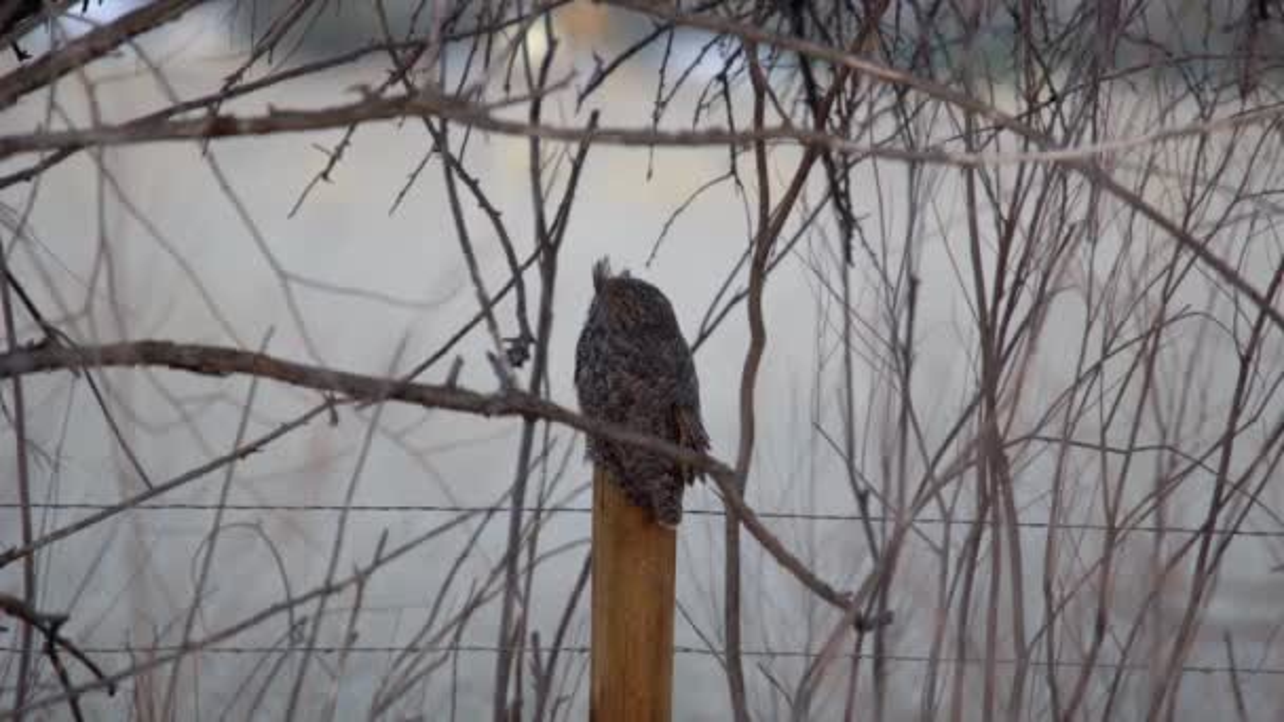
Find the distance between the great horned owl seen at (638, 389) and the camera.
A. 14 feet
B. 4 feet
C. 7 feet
A
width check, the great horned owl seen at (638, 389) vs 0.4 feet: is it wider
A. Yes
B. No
A
